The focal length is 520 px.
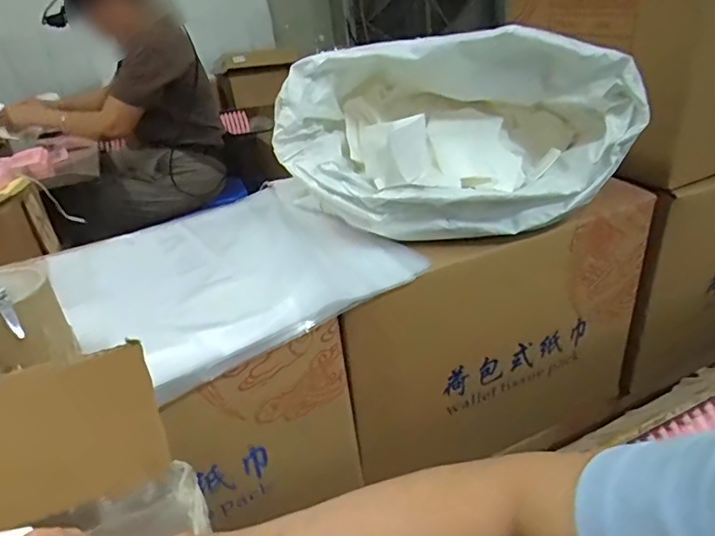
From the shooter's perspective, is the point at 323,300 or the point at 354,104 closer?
the point at 323,300

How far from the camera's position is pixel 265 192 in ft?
2.93

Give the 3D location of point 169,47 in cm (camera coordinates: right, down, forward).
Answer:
(-52.3, -61.5, 146.0)

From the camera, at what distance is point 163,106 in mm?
1544

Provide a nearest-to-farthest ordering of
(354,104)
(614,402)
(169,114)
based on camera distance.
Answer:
(354,104), (614,402), (169,114)

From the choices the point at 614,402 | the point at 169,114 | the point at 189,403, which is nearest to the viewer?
the point at 189,403

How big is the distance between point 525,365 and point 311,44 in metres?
2.27

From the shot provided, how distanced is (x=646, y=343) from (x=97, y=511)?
3.362ft

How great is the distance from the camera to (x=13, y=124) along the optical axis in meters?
1.51

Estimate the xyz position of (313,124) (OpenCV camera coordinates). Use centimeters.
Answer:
(-5.6, -18.3, 66.8)

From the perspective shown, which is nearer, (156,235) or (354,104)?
(354,104)

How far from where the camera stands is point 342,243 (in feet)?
2.29

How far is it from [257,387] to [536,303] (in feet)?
1.32

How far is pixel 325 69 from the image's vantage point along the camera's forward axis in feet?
2.03

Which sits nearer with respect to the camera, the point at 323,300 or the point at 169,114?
the point at 323,300

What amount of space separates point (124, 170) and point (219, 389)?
1.32 m

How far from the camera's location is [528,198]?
61.2 centimetres

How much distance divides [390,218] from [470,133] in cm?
17.7

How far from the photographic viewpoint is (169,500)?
0.45 metres

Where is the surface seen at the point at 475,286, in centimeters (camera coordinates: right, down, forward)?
(15.3, 2.4, 67.6)

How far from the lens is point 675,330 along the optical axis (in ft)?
3.44

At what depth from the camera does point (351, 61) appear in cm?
60.4

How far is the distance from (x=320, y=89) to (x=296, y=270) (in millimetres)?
220
